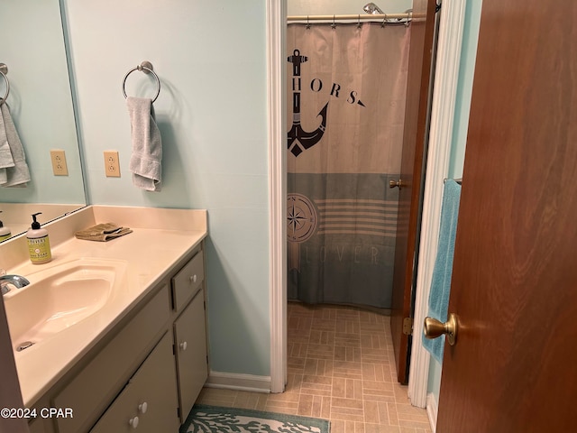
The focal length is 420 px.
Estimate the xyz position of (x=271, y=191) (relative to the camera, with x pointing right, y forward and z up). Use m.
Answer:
(-0.07, 1.81, 0.11)

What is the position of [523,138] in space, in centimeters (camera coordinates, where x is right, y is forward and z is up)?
(33, 59, 11)

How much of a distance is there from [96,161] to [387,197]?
1685 millimetres

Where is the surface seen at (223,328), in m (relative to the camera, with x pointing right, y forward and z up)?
(-0.32, 2.03, -0.54)

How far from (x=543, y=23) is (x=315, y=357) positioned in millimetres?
2102

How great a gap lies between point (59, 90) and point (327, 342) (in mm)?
1913

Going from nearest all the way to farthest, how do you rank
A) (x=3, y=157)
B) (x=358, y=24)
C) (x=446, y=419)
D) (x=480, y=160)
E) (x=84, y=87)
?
(x=480, y=160) < (x=446, y=419) < (x=3, y=157) < (x=84, y=87) < (x=358, y=24)

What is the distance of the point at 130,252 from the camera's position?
1639mm

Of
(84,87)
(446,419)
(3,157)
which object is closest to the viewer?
(446,419)

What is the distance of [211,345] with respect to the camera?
206 cm

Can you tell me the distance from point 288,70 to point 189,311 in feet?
5.15

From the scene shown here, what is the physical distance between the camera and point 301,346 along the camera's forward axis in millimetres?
2465

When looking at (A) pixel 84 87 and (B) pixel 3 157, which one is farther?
(A) pixel 84 87

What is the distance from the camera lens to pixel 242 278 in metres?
1.95

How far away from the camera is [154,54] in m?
1.73

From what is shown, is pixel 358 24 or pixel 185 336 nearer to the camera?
pixel 185 336

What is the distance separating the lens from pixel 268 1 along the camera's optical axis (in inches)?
63.1

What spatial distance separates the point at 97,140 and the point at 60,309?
810 mm

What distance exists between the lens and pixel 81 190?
75.2 inches

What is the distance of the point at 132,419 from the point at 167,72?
131cm

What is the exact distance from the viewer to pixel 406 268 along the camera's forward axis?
6.63ft

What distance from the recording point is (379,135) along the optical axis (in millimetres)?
2566

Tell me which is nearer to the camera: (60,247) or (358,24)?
(60,247)
